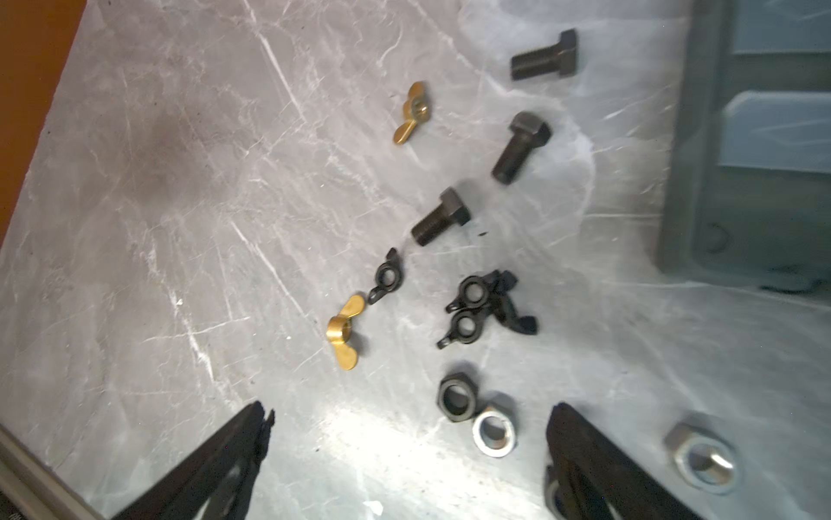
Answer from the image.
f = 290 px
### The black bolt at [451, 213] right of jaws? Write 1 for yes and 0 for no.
1

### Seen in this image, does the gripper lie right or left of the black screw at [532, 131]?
left

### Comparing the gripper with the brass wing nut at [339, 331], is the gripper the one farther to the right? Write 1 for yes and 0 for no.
1

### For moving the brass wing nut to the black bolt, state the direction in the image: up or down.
up

